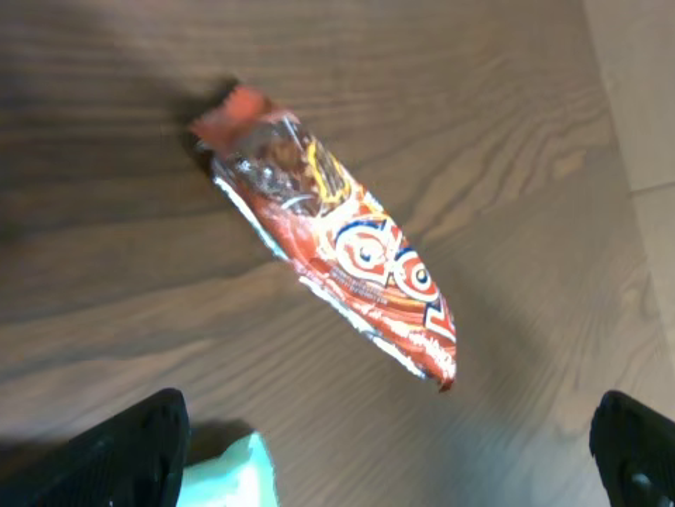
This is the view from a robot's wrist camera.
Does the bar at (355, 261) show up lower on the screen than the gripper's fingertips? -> no
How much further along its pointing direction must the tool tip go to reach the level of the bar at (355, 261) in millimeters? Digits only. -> 107
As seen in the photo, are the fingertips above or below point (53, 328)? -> below
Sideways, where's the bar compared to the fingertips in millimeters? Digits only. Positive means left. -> +13
